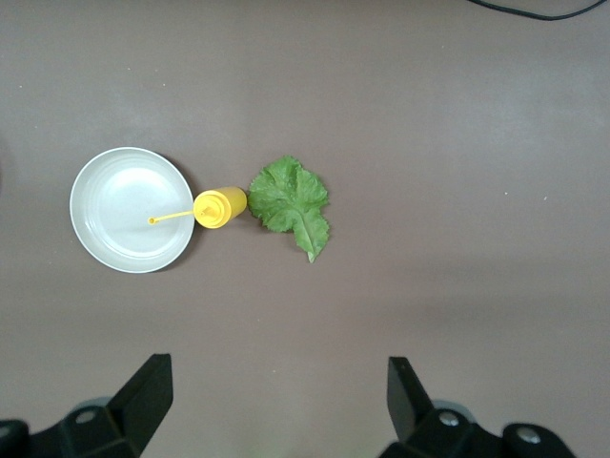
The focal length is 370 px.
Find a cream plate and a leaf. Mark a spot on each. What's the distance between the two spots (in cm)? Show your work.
Cream plate: pixel (126, 186), depth ≈ 59.0 cm
Leaf: pixel (289, 196), depth ≈ 58.3 cm
Gap across the image ≈ 26.3 cm
Depth gap = 59.0 − 58.3 = 0.7 cm
Straight-line distance = √(gap across the image² + depth gap²) = √(26.3² + 0.7²) = 26.3 cm
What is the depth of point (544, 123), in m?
0.575
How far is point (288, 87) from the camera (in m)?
0.571
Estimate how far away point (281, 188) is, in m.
0.581
